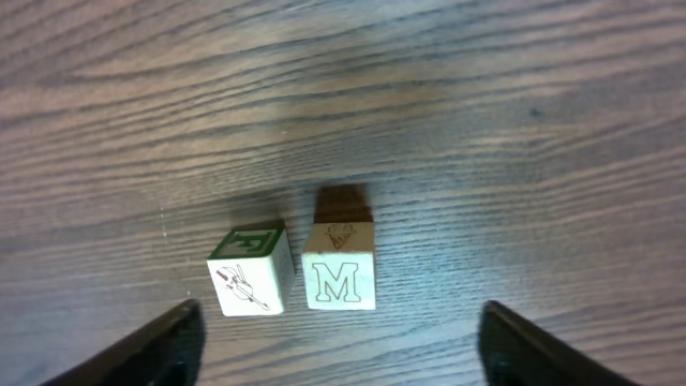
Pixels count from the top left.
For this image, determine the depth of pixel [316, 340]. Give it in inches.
7.8 inches

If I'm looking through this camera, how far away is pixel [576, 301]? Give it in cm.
17.2 centimetres

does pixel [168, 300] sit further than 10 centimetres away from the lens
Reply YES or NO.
YES

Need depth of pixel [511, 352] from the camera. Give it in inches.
3.0 inches

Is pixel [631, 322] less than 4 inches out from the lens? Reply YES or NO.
NO

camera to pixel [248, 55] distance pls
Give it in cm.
14.8 centimetres

